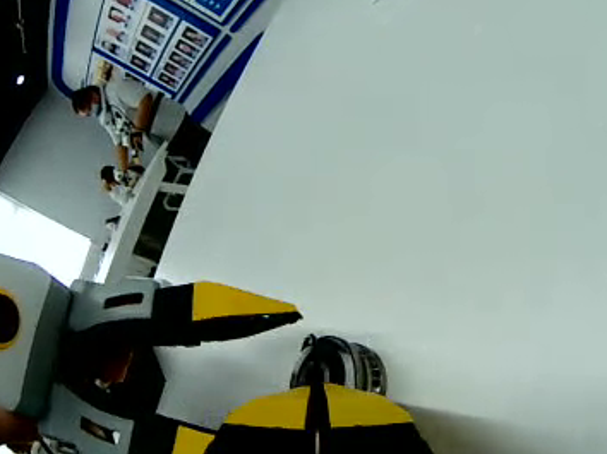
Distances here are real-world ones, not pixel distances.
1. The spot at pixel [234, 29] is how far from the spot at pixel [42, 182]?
283.8 centimeters
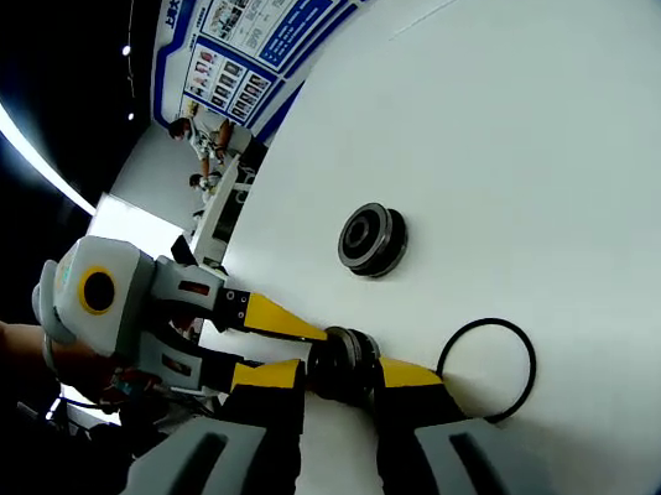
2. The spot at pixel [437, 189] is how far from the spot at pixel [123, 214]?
455.7 centimeters
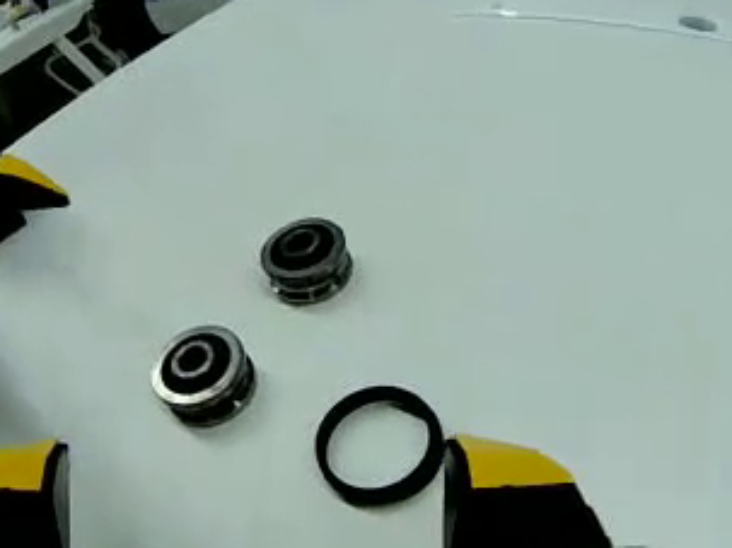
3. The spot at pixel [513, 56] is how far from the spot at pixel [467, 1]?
17.3 centimeters
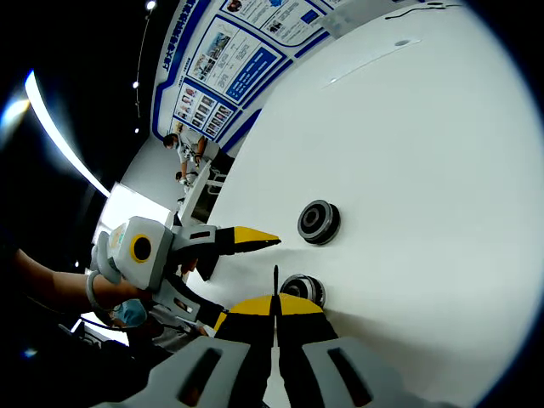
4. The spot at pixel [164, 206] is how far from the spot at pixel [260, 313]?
432.6 centimeters
